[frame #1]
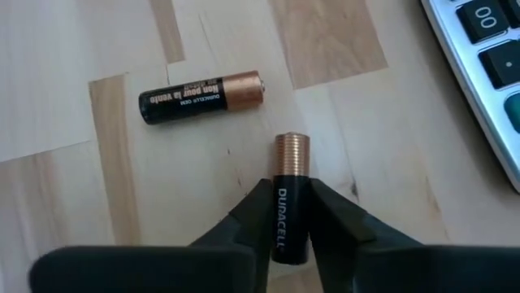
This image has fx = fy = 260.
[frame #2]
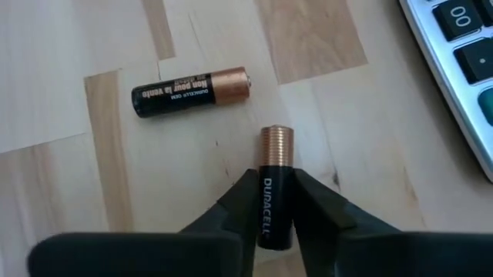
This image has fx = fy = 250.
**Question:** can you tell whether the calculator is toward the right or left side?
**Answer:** right

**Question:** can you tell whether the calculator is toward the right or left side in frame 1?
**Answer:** right

